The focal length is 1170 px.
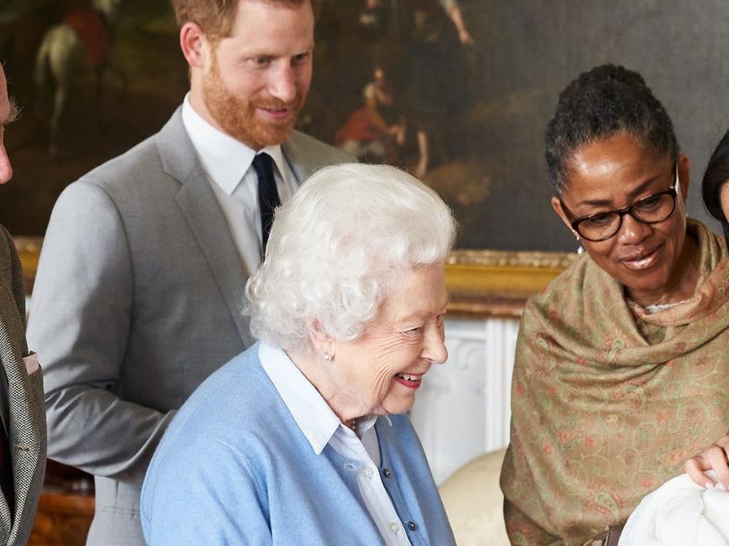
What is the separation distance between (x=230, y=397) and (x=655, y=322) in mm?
1234

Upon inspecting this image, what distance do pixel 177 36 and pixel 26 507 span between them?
3.14 meters

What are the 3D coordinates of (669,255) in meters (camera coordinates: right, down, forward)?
(0.75, -0.04, 2.90)

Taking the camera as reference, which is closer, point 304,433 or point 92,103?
point 304,433

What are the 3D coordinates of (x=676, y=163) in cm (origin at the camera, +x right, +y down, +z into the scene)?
(77, -27, 290)

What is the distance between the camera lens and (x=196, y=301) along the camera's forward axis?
3.03 m

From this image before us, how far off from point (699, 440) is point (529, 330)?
544mm

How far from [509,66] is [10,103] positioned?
2.52 m

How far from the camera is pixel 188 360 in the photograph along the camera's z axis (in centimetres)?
301

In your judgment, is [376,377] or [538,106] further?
[538,106]

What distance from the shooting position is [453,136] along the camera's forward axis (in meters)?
4.62

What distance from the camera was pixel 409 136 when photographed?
4694mm

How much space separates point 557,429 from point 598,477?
0.58 ft

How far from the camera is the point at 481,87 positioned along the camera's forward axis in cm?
454

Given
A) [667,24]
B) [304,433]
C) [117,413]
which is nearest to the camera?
[304,433]

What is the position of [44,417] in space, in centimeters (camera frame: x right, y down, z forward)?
(-68, 31, 247)

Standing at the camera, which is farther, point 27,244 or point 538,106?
point 27,244

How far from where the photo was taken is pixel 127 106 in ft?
17.1

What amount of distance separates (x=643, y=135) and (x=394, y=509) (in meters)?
1.11

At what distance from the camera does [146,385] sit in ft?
9.86

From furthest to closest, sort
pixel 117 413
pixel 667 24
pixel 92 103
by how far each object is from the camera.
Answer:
1. pixel 92 103
2. pixel 667 24
3. pixel 117 413

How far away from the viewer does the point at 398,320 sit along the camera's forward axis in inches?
88.8

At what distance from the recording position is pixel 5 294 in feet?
8.20
